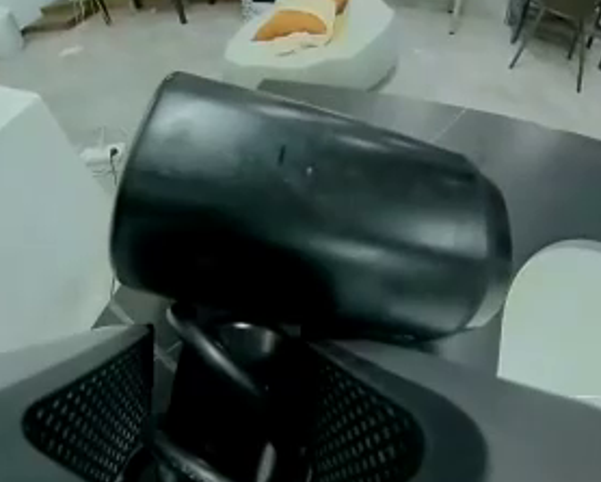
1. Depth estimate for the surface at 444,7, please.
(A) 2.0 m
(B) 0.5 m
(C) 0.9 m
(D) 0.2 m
(A) 2.0 m
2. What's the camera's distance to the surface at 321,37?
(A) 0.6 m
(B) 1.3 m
(B) 1.3 m
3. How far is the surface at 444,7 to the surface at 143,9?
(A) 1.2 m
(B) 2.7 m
(B) 2.7 m
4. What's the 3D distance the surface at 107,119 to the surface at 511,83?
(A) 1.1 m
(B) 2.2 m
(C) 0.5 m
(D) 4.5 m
(B) 2.2 m
